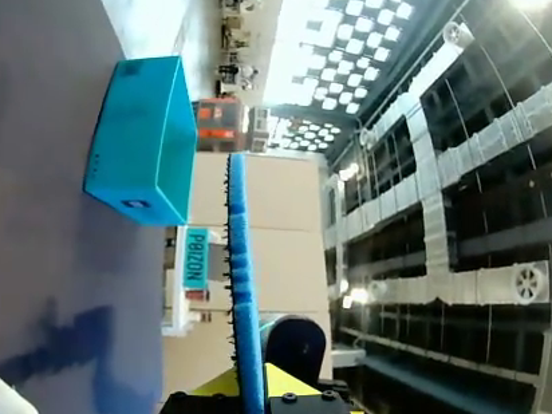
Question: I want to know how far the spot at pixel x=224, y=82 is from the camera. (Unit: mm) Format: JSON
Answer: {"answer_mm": 6822}

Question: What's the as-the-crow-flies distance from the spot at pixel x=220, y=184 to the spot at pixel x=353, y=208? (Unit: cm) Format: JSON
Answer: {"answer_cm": 564.1}

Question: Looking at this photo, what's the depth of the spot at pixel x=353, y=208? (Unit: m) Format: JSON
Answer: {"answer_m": 7.726}

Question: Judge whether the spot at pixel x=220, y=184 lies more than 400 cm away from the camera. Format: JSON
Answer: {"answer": false}

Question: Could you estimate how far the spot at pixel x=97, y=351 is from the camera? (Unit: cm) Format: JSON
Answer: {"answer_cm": 42.2}

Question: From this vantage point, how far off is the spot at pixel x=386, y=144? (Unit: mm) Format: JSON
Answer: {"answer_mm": 6675}

